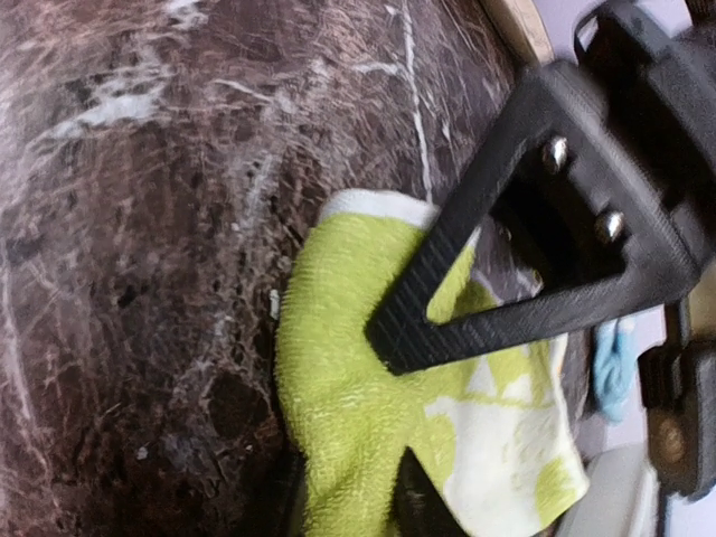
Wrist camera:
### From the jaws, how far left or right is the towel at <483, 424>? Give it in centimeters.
5.7 cm to the right

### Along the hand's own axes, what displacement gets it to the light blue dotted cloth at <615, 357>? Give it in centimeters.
28.4 cm to the right, 14.0 cm down and 19.8 cm forward

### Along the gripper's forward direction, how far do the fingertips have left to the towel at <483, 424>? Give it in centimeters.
4.1 cm

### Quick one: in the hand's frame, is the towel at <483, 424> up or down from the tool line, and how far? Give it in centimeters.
3.4 cm down

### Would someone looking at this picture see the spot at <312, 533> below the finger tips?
yes

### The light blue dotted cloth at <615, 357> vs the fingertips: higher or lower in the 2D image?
higher

